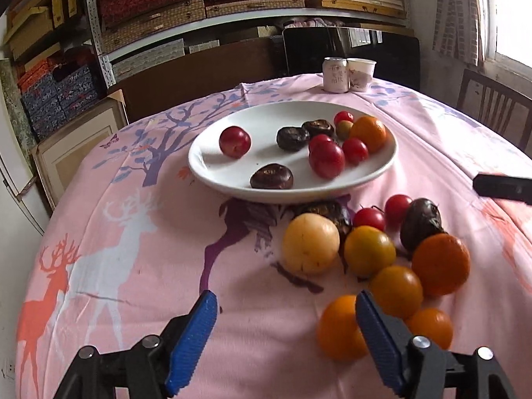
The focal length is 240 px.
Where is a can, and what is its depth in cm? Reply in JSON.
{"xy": [335, 67], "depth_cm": 45.6}
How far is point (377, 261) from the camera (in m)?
0.152
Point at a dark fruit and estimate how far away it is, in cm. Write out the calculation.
Location: (272, 176)
Opposite edges: (252, 176), (293, 176)
Size in pixels = 293 - 252 = 41 px
Physical size ≈ 3.9 cm
Distance = focal length * physical size / size in pixels = 240 * 3.9 / 41 = 22.8 cm
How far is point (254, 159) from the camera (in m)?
0.290
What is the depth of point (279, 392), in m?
0.122
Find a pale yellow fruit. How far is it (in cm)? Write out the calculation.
Location: (311, 242)
Opposite edges: (303, 275), (318, 215)
Size in pixels = sqrt((318 - 303)^2 + (275 - 215)^2) = 62 px
Physical size ≈ 4.3 cm
Distance = focal length * physical size / size in pixels = 240 * 4.3 / 62 = 16.6 cm
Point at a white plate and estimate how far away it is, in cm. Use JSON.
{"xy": [227, 174], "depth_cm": 26.9}
